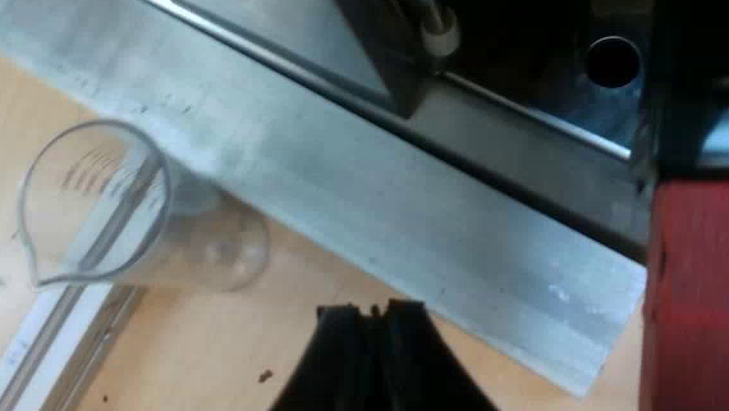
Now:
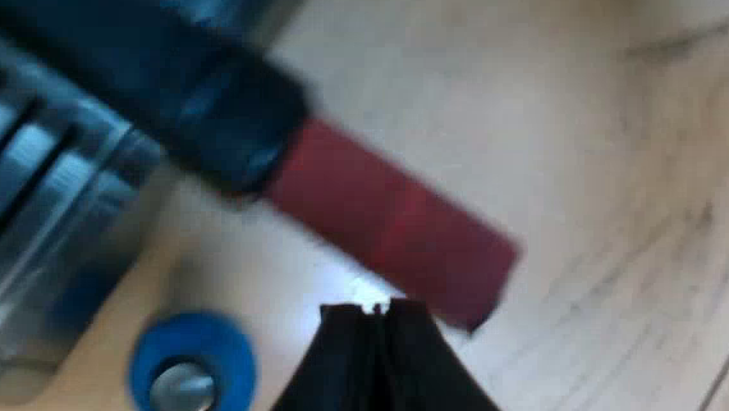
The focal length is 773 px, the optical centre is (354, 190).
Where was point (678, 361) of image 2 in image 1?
out of view
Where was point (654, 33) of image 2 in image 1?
out of view
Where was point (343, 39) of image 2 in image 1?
out of view
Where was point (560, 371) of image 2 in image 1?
out of view
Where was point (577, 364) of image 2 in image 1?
out of view
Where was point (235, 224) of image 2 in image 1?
out of view
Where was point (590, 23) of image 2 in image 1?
out of view
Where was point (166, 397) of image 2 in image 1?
out of view
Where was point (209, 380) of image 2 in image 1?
out of view
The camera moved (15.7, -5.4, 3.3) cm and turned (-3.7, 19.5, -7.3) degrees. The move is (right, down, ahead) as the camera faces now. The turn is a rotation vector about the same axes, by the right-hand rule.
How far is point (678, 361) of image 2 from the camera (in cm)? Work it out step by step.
In image 1: out of view, so can't triangulate
Estimated depth ≈ 34.9 cm
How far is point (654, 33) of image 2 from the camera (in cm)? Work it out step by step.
In image 1: out of view, so can't triangulate
Estimated depth ≈ 36.8 cm
